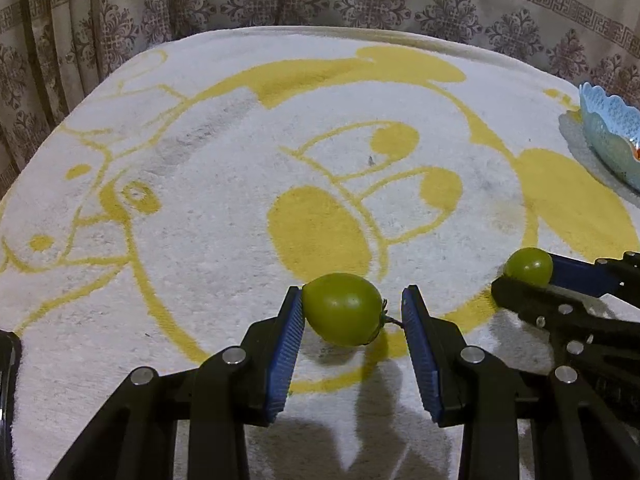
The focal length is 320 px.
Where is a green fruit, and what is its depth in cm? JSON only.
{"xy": [343, 309], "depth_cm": 10.6}
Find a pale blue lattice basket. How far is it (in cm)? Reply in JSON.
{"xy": [613, 125], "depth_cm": 34.3}
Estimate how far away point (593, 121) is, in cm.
26.6
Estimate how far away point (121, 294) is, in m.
0.129
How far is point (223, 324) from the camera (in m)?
0.132
